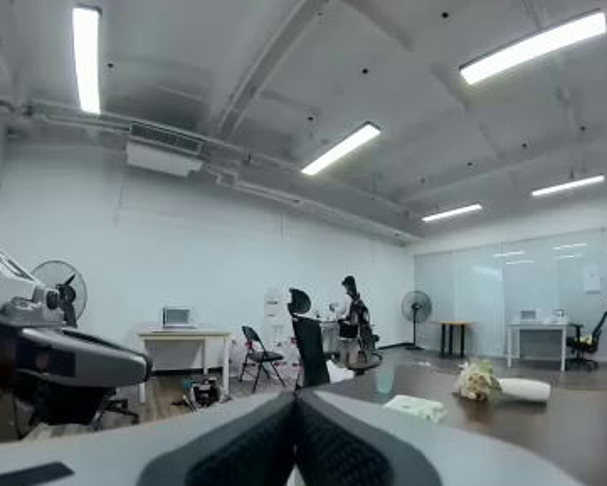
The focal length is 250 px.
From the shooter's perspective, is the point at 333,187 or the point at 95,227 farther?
the point at 333,187

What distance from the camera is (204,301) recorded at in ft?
11.568

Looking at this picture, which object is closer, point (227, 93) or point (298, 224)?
point (227, 93)

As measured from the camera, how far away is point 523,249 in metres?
4.215

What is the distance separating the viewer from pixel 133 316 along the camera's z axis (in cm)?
291.4

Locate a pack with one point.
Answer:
[412,409]

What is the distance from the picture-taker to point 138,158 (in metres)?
2.944

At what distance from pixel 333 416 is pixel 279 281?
14.122ft

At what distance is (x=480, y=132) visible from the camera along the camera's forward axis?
3504mm

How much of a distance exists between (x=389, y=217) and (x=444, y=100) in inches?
120.26

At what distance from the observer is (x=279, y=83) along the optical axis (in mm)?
2909

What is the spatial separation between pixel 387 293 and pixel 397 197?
2.306 metres

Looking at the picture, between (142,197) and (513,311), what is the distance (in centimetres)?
685.8

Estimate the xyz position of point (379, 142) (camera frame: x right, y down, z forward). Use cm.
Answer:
(128.5, -173.5, 413.7)

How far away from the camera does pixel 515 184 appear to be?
14.765ft

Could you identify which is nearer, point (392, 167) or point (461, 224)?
point (392, 167)

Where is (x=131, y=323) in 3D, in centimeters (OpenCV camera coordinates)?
(-230.0, 104.2, 287.5)

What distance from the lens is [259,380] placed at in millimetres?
3158
